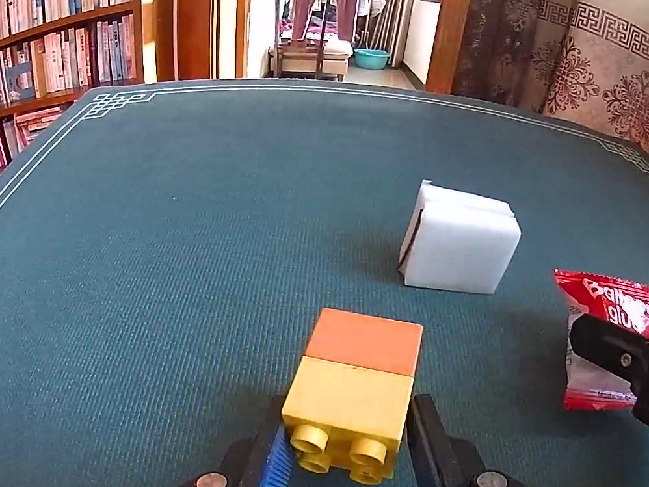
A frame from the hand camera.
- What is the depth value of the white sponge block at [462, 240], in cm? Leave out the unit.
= 18.6
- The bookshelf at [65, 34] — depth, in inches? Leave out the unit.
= 30.6
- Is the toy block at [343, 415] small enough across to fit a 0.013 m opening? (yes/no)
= No.
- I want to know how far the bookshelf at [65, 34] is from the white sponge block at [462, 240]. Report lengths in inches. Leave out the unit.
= 54.1
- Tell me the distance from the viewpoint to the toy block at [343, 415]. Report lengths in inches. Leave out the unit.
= 3.9
